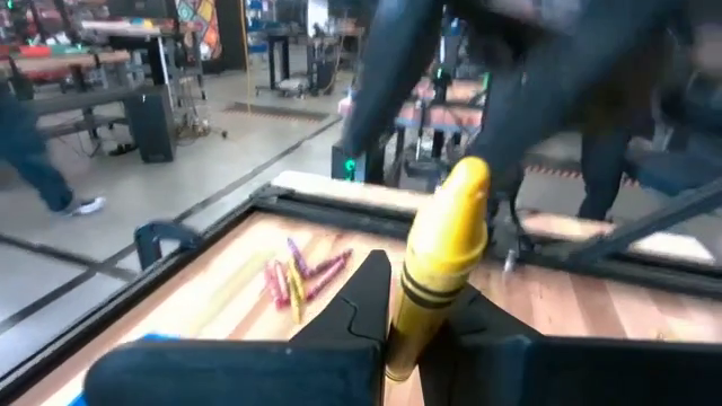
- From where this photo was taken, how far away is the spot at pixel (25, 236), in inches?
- approximately 80.8 inches
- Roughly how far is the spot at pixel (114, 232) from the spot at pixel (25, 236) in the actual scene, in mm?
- approximately 459 millimetres
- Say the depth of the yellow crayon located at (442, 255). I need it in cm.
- approximately 5.6 centimetres
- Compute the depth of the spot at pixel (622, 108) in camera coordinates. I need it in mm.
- approximately 110 millimetres
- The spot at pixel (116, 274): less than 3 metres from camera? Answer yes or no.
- yes
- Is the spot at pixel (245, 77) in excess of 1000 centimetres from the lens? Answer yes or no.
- no
